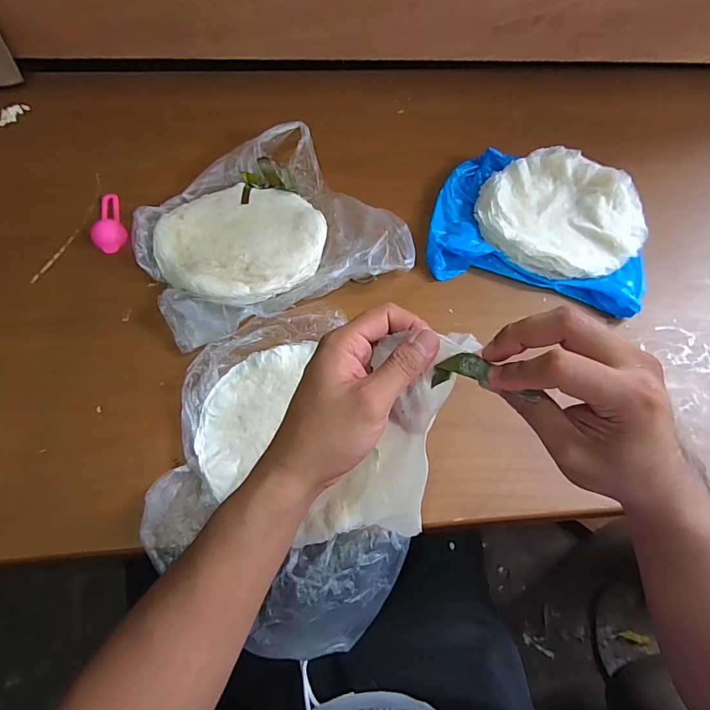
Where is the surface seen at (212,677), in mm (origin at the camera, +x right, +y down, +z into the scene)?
(-94, 213, 286)

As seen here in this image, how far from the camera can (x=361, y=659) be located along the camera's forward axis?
1.615ft

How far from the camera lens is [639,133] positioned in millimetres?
727

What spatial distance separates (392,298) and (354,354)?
0.899 ft

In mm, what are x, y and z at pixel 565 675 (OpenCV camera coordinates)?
(489, 745, 1004)

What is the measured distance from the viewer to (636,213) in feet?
1.937

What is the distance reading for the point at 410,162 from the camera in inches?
26.72

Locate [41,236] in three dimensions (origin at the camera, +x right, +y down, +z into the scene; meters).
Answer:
(-0.419, -0.158, 0.577)

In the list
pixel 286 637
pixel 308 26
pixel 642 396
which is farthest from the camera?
pixel 308 26

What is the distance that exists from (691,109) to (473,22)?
0.415 meters

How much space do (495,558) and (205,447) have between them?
0.961m

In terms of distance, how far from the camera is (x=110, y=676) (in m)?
0.262

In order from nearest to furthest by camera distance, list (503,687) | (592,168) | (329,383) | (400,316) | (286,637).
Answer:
(329,383)
(400,316)
(286,637)
(503,687)
(592,168)

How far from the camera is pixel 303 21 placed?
2.319 ft

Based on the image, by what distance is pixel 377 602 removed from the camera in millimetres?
428

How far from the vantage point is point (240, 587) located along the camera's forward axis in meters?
0.273

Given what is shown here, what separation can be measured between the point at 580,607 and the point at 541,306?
91.9cm

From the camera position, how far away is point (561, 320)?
0.236 metres

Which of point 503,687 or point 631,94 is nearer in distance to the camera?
point 503,687

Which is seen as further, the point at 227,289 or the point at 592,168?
the point at 592,168

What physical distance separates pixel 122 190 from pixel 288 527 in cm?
56.8

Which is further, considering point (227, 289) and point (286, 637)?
point (227, 289)

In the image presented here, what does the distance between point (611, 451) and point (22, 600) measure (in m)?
1.545
